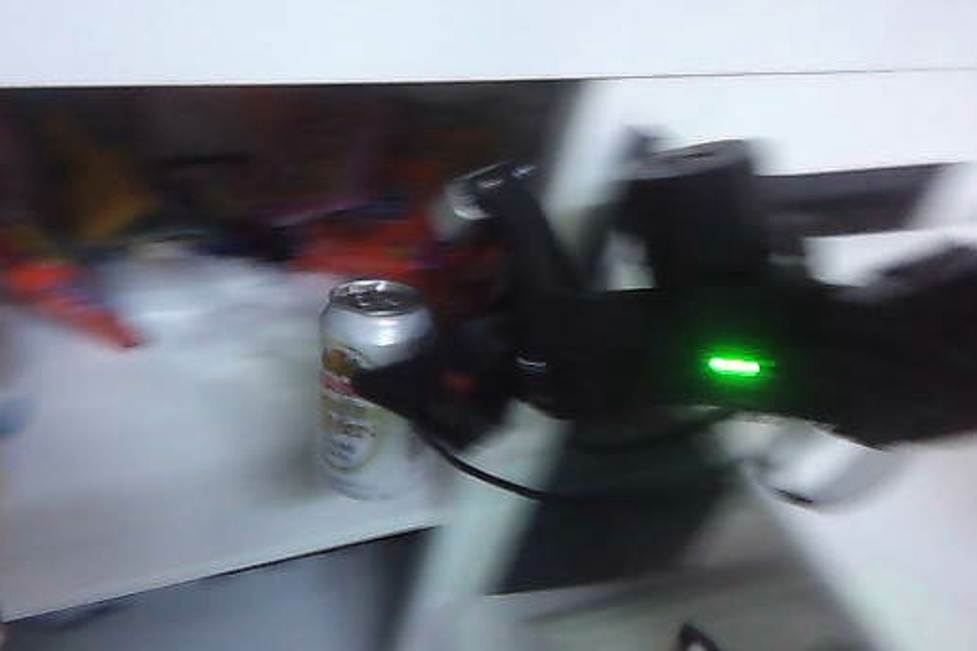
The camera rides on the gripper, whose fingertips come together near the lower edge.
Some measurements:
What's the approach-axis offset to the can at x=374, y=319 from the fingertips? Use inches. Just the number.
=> 12.8
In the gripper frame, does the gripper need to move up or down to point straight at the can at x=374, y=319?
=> down
